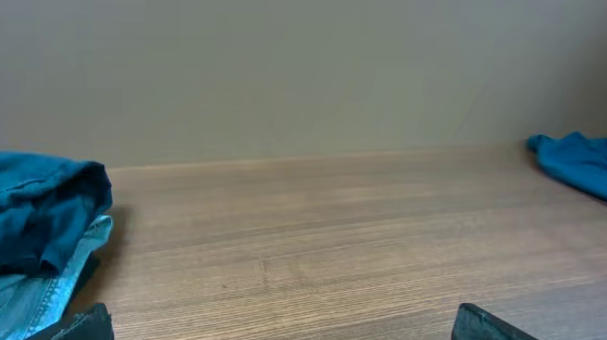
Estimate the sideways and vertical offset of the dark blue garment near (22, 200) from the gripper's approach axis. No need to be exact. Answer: The alignment correction needed for the dark blue garment near (22, 200) in the tool frame is 23 cm to the left and 6 cm down.
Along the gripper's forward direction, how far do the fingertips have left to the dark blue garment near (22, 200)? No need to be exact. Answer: The dark blue garment near (22, 200) is 20 cm ahead.
